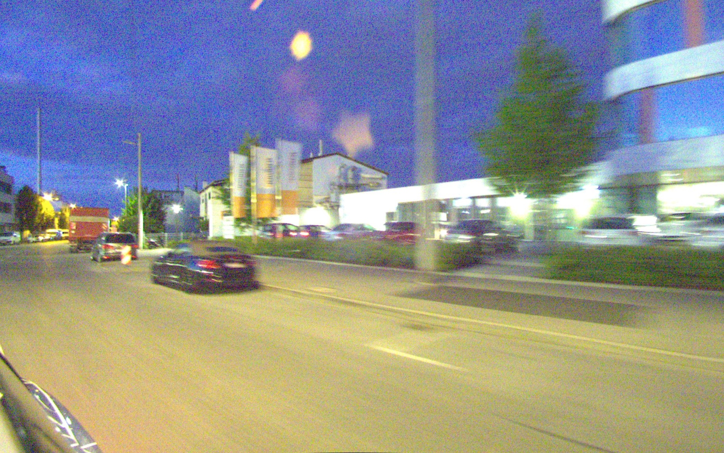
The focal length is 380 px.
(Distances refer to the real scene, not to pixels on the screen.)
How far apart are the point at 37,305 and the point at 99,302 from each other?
1.11 m

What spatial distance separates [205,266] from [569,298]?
27.8ft

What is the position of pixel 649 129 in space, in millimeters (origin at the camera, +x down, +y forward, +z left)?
(-3922, 15901, -12388)

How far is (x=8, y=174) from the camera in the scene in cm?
6991

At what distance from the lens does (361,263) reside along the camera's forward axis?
14743 mm

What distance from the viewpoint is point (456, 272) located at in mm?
11507

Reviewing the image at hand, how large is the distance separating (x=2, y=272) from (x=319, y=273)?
13.6 m

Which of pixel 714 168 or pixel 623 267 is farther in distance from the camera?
pixel 714 168

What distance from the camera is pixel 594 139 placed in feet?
43.4

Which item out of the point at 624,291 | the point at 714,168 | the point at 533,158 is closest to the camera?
the point at 624,291

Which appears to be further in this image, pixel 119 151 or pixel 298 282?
pixel 119 151

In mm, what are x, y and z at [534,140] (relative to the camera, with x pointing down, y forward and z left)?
(-2885, 13185, -6261)

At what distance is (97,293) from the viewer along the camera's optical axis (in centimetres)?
1015

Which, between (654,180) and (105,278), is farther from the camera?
(654,180)

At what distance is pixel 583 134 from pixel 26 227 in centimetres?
9445

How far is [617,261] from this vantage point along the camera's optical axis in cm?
911

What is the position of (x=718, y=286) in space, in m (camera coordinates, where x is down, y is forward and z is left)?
(1.23, 7.79, -7.51)

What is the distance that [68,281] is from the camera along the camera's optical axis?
1266cm

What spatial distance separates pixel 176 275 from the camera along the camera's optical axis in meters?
12.4

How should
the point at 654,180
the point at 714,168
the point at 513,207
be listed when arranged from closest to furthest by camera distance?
the point at 714,168 → the point at 654,180 → the point at 513,207

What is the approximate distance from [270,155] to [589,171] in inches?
661

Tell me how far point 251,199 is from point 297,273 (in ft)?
48.8

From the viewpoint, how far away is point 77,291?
34.1 ft
